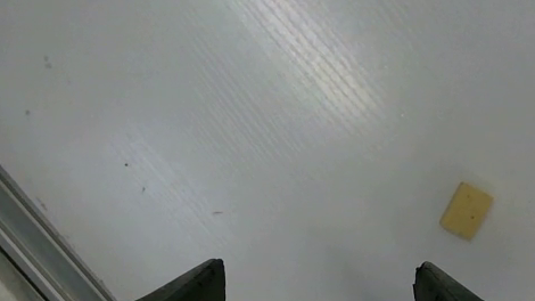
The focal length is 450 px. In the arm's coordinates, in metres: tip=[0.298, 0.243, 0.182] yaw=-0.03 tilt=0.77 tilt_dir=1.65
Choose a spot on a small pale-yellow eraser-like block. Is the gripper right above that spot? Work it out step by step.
Small pale-yellow eraser-like block: pixel (468, 208)
Where the gripper would land: (354, 215)
Offset right in the picture ≈ 0.075 m
Offset up in the picture ≈ 0.007 m
Picture right, in the arm's axes = (cos(yaw), sin(yaw)) = (cos(-0.03), sin(-0.03)) = (1.000, -0.030)
Picture up, in the arm's axes = (-sin(yaw), cos(yaw)) = (0.030, 1.000)
Move = offset right · picture right + offset up · picture up = 0.075 · (1.000, -0.030) + 0.007 · (0.030, 1.000) = (0.075, 0.005) m
Target = tip + move = (0.298, 0.243) + (0.075, 0.005) = (0.373, 0.248) m
Distance to move = √(0.075² + 0.005²) = 0.075 m
Lined up (within 0.02 m)? 0.075 ≥ 0.02, so no
